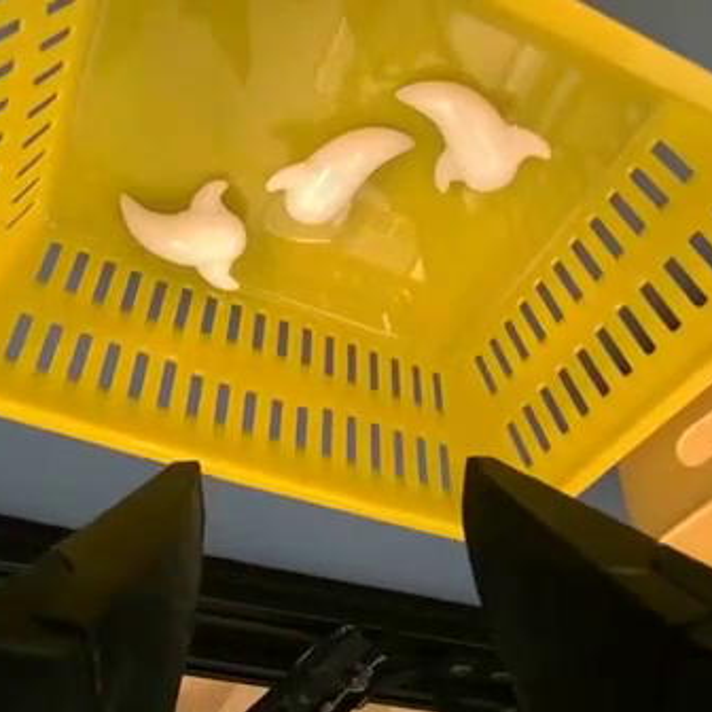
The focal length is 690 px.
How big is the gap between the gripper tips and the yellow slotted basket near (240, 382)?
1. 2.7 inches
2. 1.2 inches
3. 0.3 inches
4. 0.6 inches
1
